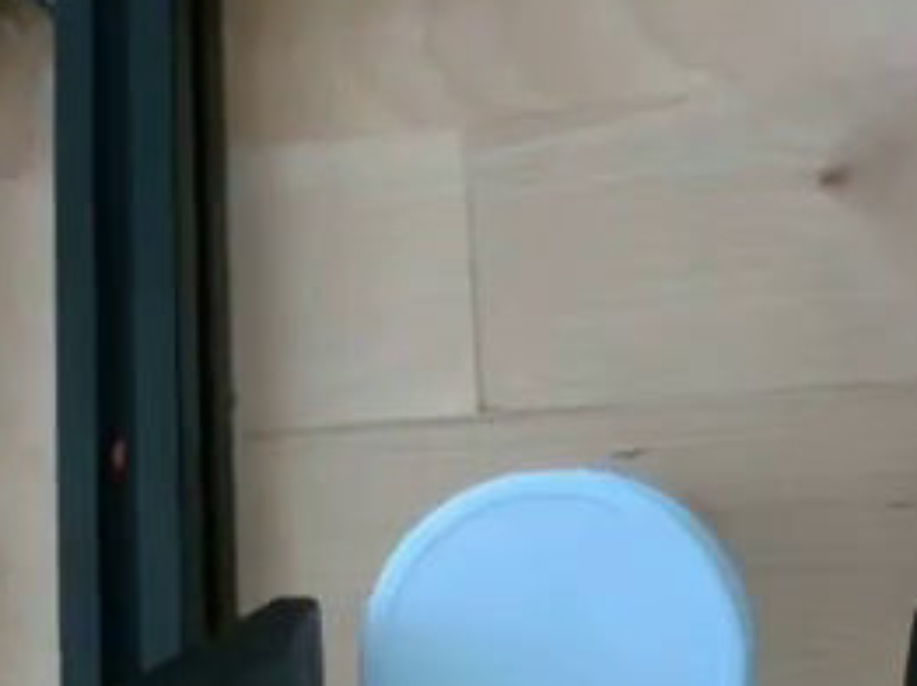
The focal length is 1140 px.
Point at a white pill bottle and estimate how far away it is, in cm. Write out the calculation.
Position in the image: (558, 663)
Opposite edges: (358, 668), (750, 668)
Span in the image = 750 − 358 = 392 px
True span ≈ 3.4 cm
Distance = focal length × true span / span in the image = 1140 × 3.4 / 392 = 9.9 cm
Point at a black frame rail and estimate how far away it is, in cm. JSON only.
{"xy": [134, 302], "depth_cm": 16.4}
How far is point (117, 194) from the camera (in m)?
0.166
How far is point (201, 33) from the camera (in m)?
0.178
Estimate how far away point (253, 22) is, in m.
0.183
